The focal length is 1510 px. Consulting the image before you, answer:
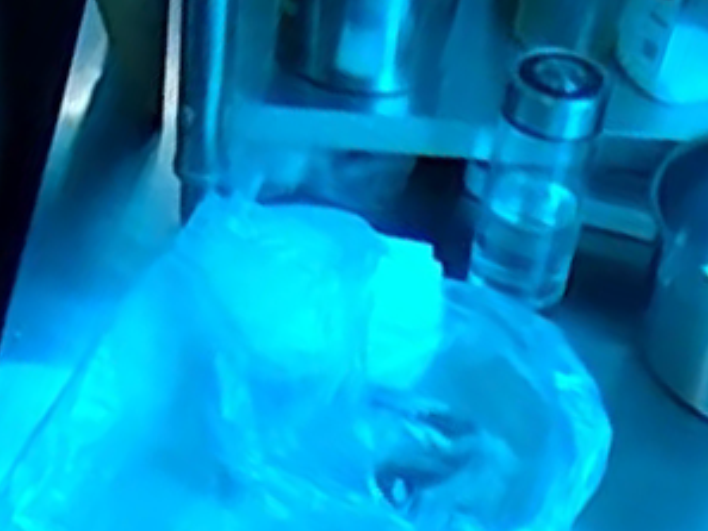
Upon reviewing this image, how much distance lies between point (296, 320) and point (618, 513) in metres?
0.240

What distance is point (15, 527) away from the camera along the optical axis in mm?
644

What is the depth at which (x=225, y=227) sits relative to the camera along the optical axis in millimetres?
724

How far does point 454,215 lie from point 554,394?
0.770ft

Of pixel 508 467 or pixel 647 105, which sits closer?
pixel 508 467

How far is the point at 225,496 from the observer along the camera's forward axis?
63.1cm

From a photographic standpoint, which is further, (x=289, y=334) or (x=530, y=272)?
(x=530, y=272)

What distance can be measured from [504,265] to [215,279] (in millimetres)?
290

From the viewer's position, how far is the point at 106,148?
1.014 m

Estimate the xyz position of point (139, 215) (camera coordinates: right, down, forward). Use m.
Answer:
(-0.150, -0.035, 1.052)

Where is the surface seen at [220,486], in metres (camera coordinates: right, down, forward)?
(-0.055, 0.092, 0.632)

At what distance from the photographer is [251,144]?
0.921 m

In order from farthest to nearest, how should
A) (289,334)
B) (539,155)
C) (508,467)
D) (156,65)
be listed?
(156,65) → (539,155) → (508,467) → (289,334)

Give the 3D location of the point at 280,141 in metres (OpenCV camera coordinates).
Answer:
(-0.045, -0.076, 0.916)

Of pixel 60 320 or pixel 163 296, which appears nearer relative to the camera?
pixel 163 296

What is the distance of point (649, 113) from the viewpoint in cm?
91.7

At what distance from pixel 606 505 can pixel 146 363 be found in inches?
10.44

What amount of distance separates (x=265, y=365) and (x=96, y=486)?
9.1cm

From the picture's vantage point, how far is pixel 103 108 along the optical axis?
0.997m

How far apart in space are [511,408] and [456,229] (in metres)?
0.215

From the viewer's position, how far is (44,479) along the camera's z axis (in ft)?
2.170

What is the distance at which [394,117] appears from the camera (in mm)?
898

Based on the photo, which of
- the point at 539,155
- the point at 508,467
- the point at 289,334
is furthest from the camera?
the point at 539,155
